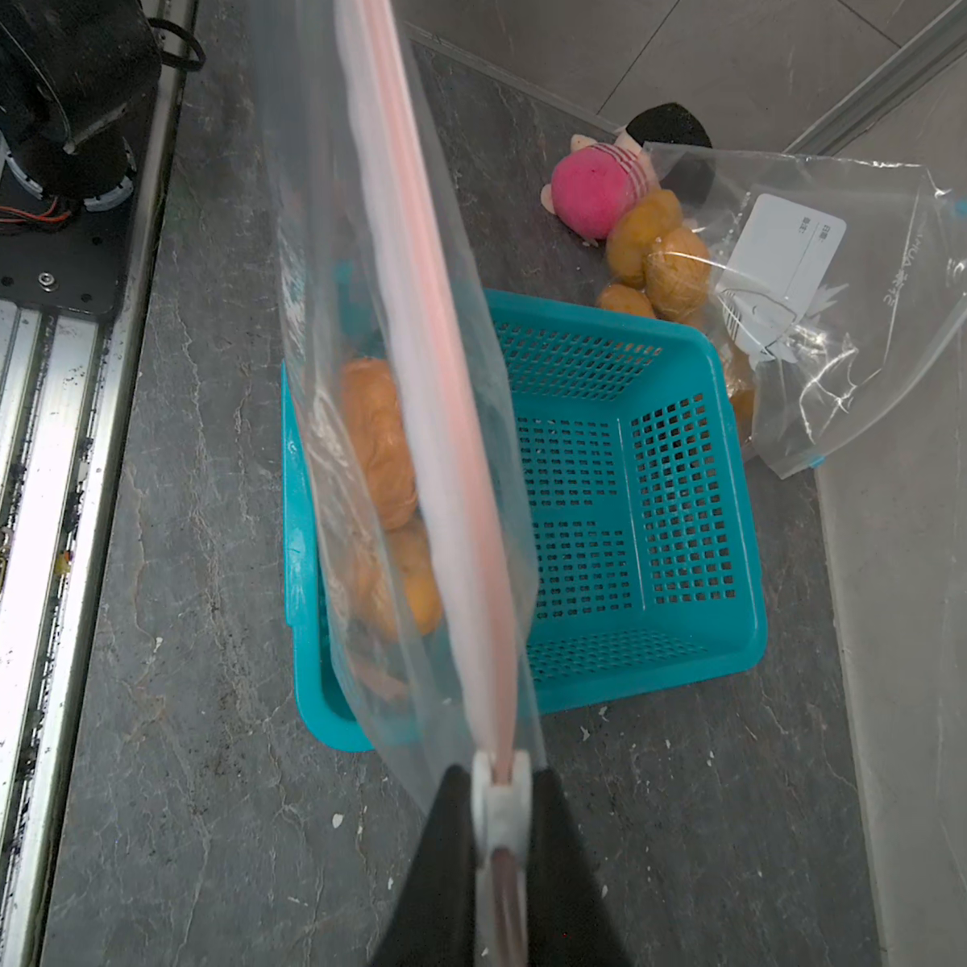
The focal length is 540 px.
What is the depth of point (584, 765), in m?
0.444
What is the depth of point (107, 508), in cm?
34.7
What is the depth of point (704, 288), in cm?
45.7
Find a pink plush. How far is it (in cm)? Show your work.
Location: (600, 186)
Edge pixels: (565, 157), (625, 213)
Size in pixels = sqrt((625 - 565)^2 + (213 - 157)^2) = 82 px
True size: about 7.9 cm
Depth = focal length * true size / size in pixels = 540 * 7.9 / 82 = 52.0 cm
